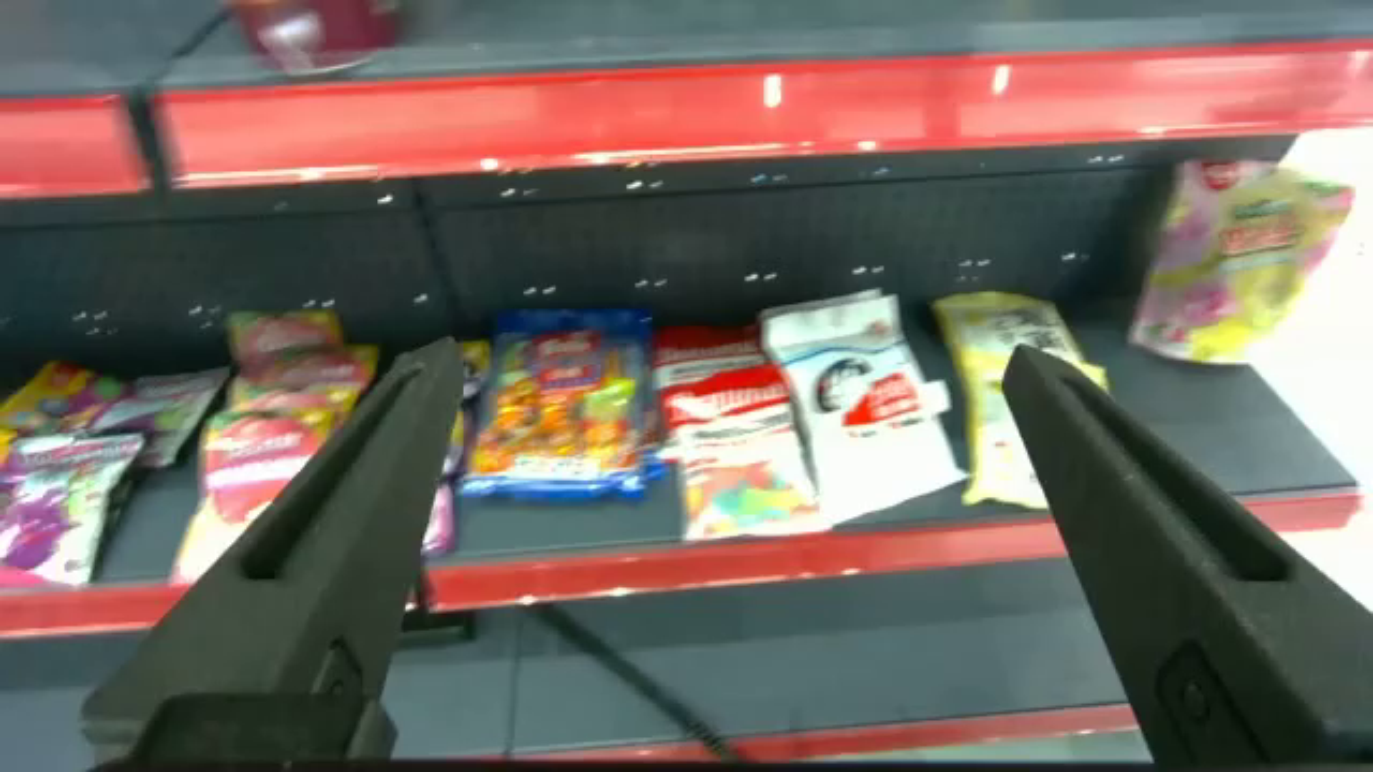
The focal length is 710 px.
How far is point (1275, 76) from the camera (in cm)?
32.9
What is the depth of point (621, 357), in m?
0.71
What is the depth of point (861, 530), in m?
0.62
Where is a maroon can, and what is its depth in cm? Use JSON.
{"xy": [316, 35], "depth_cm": 29.6}
